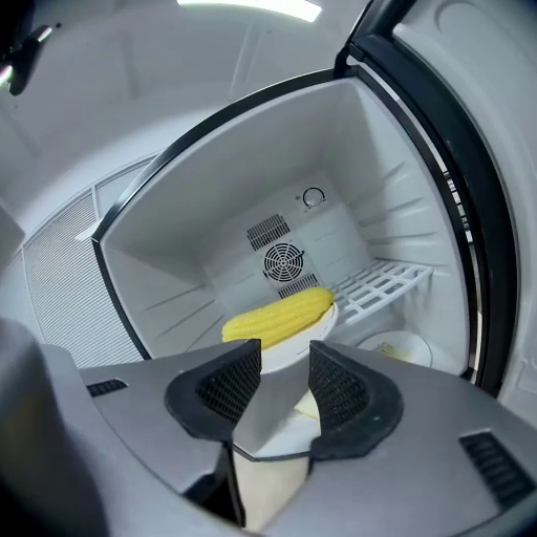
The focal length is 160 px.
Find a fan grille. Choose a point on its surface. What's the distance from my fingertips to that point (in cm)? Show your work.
Where the fingertips would meet: pixel (275, 339), depth ≈ 10.7 cm
Fan grille: pixel (286, 261), depth ≈ 31.8 cm
Ahead = object depth − fingertip depth = 31.8 − 10.7 = 21.1 cm
Right of the fingertips ≈ 1.0 cm
Down from the fingertips ≈ -6.0 cm
Total distance = √(ahead² + right² + down²) = √(21.1² + 1.0² + (-6.0)²) = 22.0 cm
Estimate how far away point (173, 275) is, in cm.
24.7
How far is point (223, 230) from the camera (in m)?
0.321
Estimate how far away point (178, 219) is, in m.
0.199
